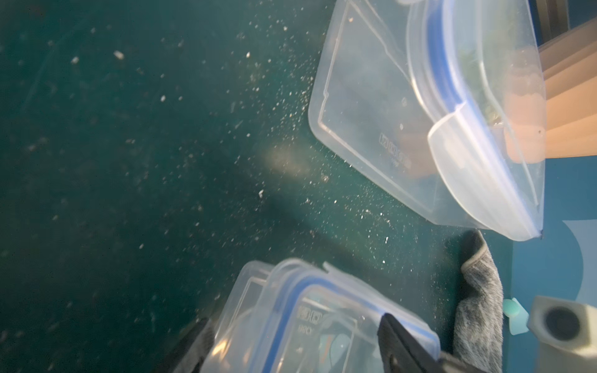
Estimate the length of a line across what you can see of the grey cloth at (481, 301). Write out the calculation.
Real size ≈ 5.8 cm
Endpoints: (461, 301), (502, 302)
Apparent size = √((502 − 461)² + (302 − 301)²) = 41 px
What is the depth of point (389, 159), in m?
0.195
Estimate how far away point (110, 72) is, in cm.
8.4
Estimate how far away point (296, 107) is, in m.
0.136
